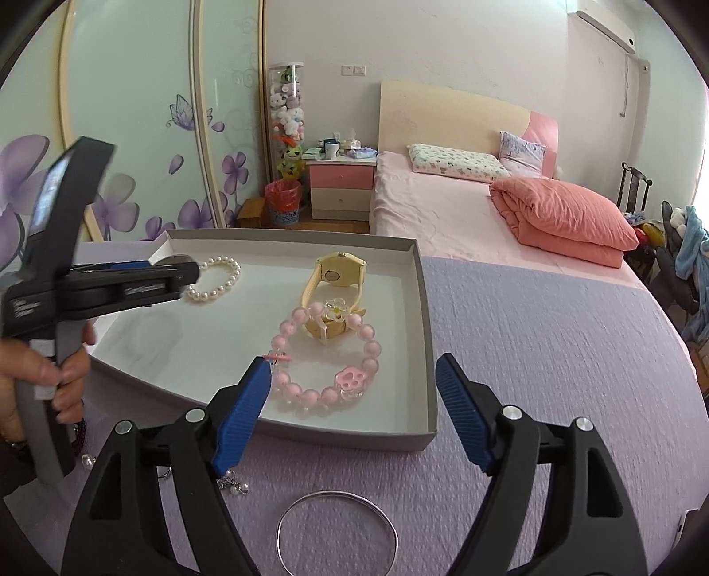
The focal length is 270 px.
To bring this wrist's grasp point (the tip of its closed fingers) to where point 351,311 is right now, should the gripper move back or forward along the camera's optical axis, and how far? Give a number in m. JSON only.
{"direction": "forward", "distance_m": 0.082}

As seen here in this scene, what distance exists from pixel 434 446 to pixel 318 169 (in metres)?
1.83

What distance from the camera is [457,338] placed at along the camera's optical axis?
22.6cm

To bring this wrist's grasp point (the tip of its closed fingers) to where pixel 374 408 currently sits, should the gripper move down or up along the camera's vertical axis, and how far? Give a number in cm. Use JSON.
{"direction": "down", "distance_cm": 4.6}

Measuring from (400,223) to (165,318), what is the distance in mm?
926

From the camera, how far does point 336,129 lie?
1.83 m

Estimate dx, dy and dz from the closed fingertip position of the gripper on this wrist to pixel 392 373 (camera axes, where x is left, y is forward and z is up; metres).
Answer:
(-0.028, 0.068, -0.028)

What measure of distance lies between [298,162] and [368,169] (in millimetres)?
528

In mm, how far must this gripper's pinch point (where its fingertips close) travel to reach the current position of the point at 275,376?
83

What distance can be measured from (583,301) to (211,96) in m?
1.71

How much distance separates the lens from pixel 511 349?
8.44 inches

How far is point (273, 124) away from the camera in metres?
1.66

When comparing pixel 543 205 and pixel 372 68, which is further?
pixel 372 68

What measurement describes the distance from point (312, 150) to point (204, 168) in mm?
827

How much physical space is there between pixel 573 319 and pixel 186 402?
0.38m

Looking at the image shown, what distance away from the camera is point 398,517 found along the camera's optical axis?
117 mm

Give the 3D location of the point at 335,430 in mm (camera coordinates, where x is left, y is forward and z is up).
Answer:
(10, 131, -76)

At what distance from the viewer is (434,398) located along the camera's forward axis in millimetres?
147

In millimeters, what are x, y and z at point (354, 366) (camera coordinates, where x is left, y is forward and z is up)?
(-1, 202, -60)

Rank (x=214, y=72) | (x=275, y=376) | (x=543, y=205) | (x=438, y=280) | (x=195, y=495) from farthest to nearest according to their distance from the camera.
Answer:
(x=214, y=72)
(x=543, y=205)
(x=438, y=280)
(x=275, y=376)
(x=195, y=495)

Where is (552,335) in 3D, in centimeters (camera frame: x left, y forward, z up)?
(-20.5, 22.5, -4.9)

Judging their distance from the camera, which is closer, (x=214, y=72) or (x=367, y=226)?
(x=214, y=72)

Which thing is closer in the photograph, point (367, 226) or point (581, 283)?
point (581, 283)

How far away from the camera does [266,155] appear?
6.366 ft

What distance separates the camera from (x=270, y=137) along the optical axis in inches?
71.15

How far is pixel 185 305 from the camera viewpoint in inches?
9.62

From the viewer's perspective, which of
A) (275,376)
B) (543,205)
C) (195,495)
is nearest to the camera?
(195,495)
